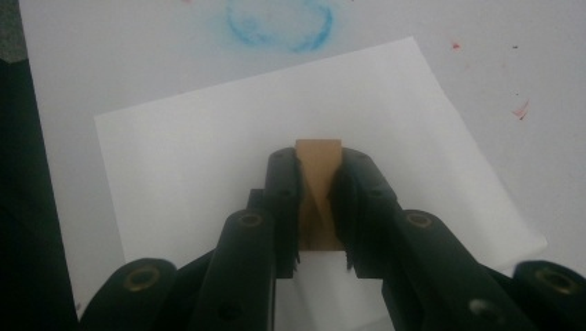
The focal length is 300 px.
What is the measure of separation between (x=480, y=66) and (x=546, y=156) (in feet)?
0.164

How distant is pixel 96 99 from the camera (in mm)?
118

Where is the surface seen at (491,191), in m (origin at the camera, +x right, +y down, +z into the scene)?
(0.083, 0.011, 0.125)

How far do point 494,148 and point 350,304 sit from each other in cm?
9.2

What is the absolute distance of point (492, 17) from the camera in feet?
0.497

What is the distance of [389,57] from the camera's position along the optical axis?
13.8 centimetres

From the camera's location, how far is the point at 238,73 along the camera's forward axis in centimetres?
12.7

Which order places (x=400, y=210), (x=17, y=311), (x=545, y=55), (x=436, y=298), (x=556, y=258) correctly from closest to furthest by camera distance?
(x=436, y=298) → (x=400, y=210) → (x=17, y=311) → (x=556, y=258) → (x=545, y=55)

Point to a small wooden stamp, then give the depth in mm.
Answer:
[317, 181], 92 mm

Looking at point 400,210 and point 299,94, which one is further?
point 299,94

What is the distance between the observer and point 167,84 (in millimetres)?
123

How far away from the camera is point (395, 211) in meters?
0.073

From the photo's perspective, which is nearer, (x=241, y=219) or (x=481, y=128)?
(x=241, y=219)

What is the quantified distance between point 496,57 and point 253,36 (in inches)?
4.61

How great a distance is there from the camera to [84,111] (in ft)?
0.382

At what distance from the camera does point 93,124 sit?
11.5cm

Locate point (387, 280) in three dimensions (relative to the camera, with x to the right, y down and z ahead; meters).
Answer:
(0.024, 0.029, 0.075)

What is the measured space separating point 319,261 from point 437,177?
0.199 feet
